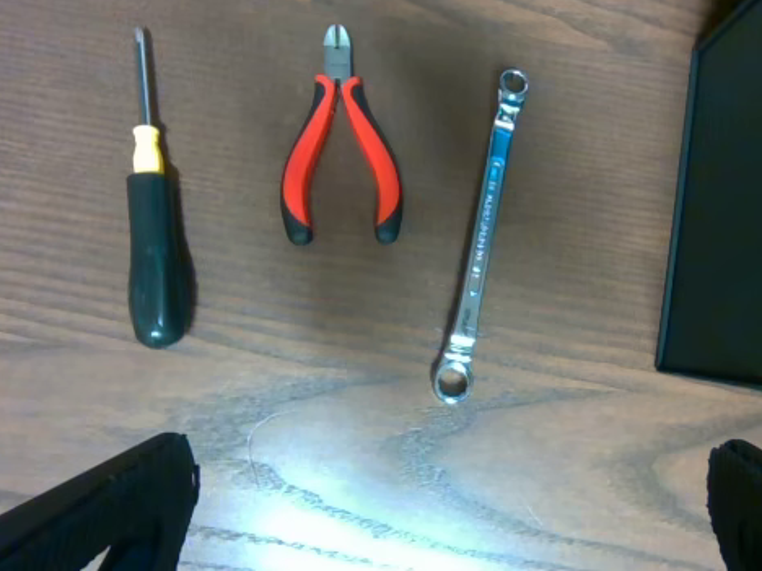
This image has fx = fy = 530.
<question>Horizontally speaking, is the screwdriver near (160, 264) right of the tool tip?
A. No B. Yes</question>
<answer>A. No</answer>
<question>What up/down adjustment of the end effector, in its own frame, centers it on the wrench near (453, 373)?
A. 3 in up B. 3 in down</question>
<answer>B. 3 in down</answer>
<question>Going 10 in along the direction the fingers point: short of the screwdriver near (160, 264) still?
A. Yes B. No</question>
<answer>B. No</answer>
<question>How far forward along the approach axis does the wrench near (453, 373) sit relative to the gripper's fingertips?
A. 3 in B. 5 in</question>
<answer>B. 5 in</answer>
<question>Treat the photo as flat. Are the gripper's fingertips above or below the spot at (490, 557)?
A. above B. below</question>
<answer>A. above</answer>
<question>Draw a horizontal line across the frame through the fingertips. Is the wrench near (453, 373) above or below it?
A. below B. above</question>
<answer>B. above</answer>
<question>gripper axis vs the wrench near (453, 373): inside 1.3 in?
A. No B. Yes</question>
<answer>A. No</answer>
